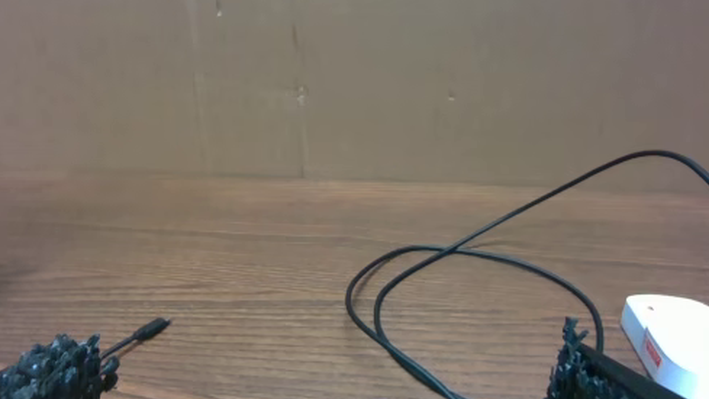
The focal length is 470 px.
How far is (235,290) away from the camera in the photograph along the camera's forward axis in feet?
1.405

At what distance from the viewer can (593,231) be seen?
51.2cm

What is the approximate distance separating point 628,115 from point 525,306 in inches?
12.26

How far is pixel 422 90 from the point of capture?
1.945 ft

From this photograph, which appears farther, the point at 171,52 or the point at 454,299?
the point at 171,52

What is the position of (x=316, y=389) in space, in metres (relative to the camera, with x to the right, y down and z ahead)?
(-0.027, 0.131, 0.326)

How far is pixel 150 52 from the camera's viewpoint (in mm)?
624

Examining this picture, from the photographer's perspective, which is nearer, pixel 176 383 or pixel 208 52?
pixel 176 383

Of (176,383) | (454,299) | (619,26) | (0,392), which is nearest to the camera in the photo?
(0,392)

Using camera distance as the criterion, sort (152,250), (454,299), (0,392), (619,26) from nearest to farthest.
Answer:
1. (0,392)
2. (454,299)
3. (152,250)
4. (619,26)

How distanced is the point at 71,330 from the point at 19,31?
0.497 meters

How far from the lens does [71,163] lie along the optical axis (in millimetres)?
711

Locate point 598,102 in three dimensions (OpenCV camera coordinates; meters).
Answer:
(0.287, -0.115, 0.570)

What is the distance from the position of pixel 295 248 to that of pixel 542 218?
279 millimetres

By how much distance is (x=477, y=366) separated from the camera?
34.5 centimetres

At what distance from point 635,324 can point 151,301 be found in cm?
39.2

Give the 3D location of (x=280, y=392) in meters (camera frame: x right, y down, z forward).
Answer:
(-0.052, 0.133, 0.323)

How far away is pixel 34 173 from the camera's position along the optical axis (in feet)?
2.334

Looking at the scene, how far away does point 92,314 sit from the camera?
40.1 centimetres

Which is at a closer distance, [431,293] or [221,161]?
[431,293]

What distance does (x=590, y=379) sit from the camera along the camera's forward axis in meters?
0.084

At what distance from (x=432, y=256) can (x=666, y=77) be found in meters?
0.346

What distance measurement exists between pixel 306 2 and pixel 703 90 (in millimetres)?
469
